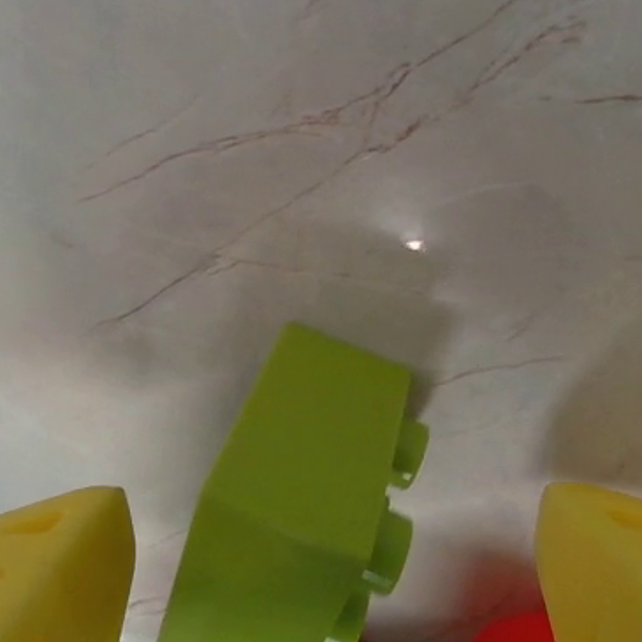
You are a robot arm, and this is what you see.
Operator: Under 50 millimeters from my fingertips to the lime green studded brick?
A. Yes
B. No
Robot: A. Yes
